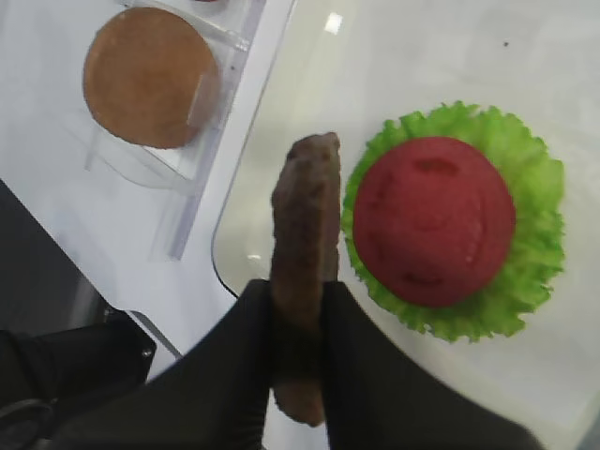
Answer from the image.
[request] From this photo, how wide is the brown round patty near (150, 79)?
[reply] 9.3 cm.
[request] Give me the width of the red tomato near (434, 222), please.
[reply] 8.2 cm.
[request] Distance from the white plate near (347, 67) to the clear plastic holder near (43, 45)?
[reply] 44.8 cm.
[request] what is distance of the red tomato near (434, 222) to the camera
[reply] 22.5 cm.
